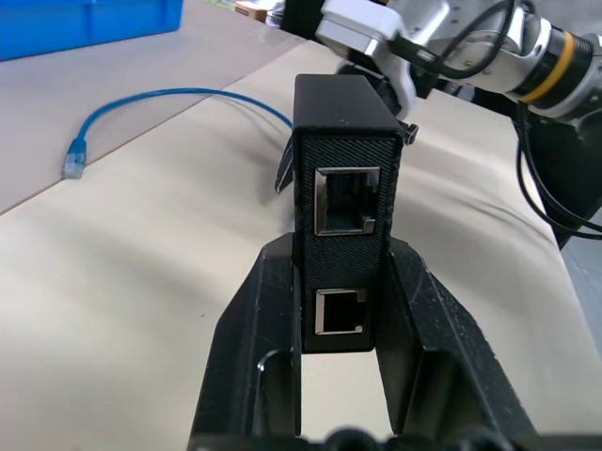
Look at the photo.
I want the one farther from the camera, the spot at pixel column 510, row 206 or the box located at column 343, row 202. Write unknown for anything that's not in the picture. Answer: the spot at pixel column 510, row 206
